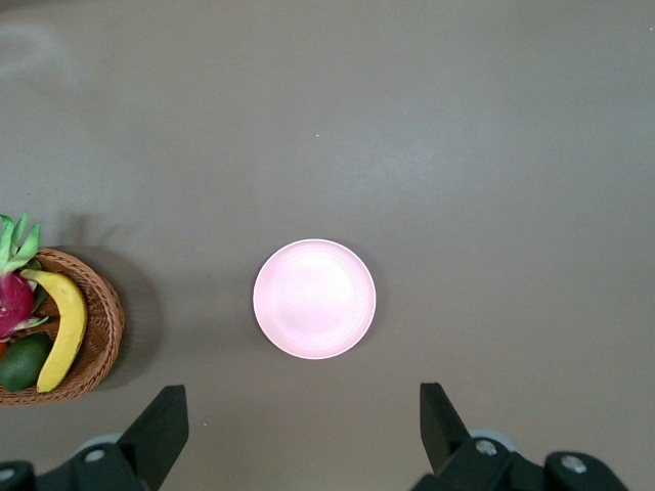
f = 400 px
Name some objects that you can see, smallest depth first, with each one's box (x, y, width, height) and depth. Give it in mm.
green avocado: [0, 332, 52, 60], 604 mm
yellow banana: [20, 269, 68, 124], 609 mm
brown wicker basket: [0, 249, 124, 156], 655 mm
pink plate: [254, 239, 122, 120], 657 mm

